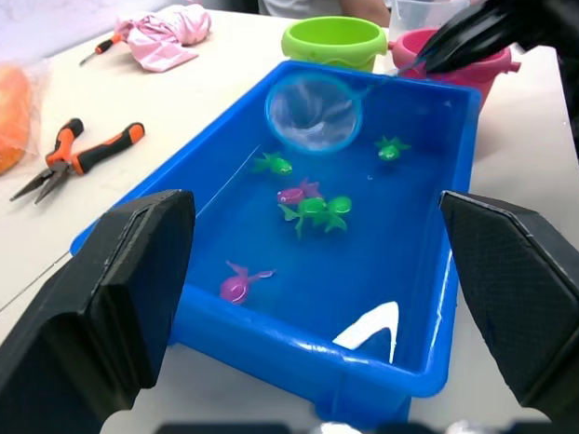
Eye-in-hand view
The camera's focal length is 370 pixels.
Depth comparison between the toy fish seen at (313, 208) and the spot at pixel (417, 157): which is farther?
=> The spot at pixel (417, 157)
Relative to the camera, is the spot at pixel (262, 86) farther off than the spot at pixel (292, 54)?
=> No
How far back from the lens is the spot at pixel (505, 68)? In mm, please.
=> About 332 mm
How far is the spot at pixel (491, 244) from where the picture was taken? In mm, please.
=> About 76 mm
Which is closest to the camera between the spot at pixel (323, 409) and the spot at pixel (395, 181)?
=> The spot at pixel (323, 409)
